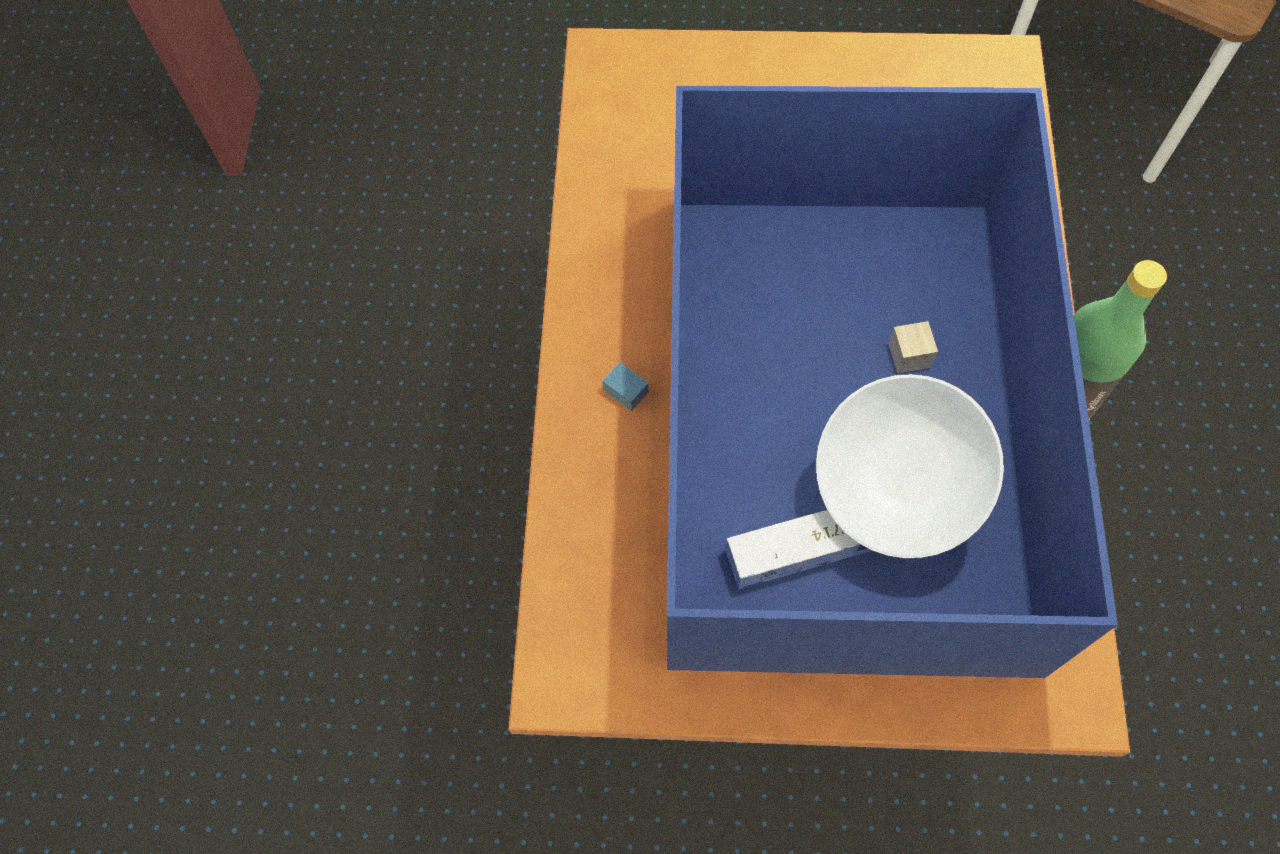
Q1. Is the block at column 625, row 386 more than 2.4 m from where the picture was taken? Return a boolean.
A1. false

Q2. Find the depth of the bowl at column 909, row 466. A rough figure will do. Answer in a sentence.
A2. The estimated depth of the bowl at column 909, row 466 from the camera is 1.3 m.

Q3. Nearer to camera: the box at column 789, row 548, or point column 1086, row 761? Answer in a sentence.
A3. Comparing the box at column 789, row 548 and point column 1086, row 761, the smaller distance from the camera belongs to the box at column 789, row 548.

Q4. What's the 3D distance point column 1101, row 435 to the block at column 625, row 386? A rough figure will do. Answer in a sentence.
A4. Going straight from point column 1101, row 435 to the block at column 625, row 386 covers 1.3 m.

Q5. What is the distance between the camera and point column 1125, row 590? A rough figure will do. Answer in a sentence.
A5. The range from the camera to point column 1125, row 590 is 2.2 m.

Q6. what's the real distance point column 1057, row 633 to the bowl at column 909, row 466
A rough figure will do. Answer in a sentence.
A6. The actual distance between point column 1057, row 633 and the bowl at column 909, row 466 is close to 0.3 m.

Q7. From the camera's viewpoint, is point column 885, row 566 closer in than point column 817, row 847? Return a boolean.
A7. true

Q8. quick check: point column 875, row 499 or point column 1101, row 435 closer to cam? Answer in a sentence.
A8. Between point column 1101, row 435 and point column 875, row 499, the nearer to the camera turns out to be point column 875, row 499.

